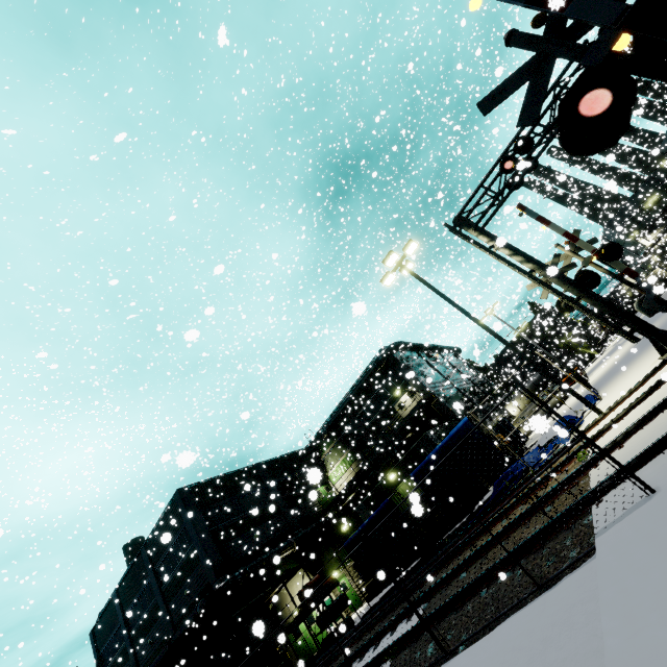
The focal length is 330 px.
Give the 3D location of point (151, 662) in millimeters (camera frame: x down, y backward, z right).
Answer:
(28068, -28469, -15524)

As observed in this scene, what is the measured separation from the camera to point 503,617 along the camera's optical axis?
5074 millimetres

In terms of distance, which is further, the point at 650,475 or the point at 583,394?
the point at 583,394

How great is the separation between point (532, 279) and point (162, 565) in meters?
35.2

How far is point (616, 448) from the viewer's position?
6.88 metres

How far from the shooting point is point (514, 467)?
14.7 meters

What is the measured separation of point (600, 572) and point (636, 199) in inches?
3365

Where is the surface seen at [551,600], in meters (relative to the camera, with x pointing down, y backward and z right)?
(3.54, -4.41, 2.89)

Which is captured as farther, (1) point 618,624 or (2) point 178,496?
(2) point 178,496

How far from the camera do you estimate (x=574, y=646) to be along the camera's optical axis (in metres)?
3.57

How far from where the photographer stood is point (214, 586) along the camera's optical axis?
23859mm

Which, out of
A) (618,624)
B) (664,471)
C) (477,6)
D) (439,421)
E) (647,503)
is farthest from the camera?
(439,421)

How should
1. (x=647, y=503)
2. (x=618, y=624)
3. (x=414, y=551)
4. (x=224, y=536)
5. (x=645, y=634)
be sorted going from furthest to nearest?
(x=224, y=536) → (x=414, y=551) → (x=647, y=503) → (x=618, y=624) → (x=645, y=634)

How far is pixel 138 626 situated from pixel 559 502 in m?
39.5

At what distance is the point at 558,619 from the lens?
13.2ft

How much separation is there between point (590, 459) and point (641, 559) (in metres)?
4.54

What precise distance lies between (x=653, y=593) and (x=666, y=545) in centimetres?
62

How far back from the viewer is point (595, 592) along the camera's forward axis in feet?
12.7

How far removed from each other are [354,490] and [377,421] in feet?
26.4

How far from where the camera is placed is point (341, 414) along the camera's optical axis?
35969 mm

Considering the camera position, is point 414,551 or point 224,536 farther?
point 224,536

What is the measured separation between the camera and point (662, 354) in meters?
10.7

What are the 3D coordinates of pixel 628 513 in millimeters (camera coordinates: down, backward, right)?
(2318, -4301, 3810)
